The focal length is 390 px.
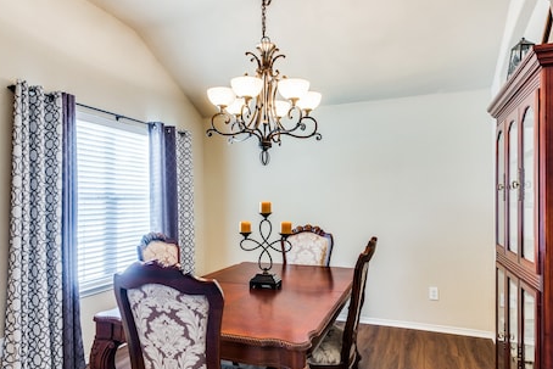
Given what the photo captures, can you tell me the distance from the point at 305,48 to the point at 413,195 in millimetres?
1815

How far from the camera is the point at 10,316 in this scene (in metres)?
2.40

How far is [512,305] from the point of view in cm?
209

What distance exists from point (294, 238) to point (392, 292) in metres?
1.40

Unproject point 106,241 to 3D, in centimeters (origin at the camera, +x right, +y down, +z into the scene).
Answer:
(-152, 51, 338)

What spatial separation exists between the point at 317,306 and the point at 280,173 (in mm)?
2635

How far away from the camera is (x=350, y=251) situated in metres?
4.20

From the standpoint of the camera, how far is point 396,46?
3498mm

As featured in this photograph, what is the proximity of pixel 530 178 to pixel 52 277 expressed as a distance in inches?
116

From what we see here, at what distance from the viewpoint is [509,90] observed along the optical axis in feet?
6.50

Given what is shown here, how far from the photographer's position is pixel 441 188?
3.91 meters

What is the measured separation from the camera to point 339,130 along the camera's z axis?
14.1 feet

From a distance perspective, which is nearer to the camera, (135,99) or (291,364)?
(291,364)

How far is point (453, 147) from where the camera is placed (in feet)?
12.7

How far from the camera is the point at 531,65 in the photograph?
162 cm

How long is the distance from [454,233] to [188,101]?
322 centimetres

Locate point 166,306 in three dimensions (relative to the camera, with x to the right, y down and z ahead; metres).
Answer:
(-0.42, 0.46, 1.44)

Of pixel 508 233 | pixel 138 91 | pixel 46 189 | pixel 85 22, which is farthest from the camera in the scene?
pixel 138 91

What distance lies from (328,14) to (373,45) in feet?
1.74

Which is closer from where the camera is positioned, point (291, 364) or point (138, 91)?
point (291, 364)

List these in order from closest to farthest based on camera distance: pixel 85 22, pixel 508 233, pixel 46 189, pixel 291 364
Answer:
pixel 291 364
pixel 508 233
pixel 46 189
pixel 85 22

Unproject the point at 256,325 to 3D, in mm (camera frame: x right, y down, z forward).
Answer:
(-91, 626, 1685)

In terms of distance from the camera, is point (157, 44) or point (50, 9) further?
point (157, 44)
